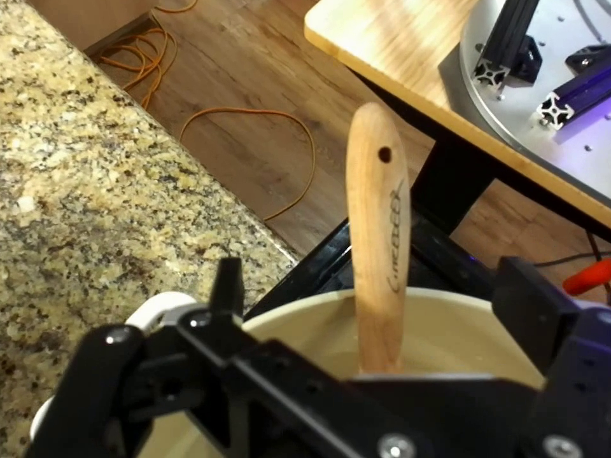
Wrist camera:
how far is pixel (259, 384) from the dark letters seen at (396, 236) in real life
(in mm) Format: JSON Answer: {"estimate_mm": 97}
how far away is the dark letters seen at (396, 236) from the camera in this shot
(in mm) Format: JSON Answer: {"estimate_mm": 170}
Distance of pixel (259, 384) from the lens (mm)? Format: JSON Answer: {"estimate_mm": 87}
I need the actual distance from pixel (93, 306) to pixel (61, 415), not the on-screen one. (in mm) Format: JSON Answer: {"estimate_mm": 295}
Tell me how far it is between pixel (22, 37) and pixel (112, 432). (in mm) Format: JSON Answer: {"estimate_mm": 504}
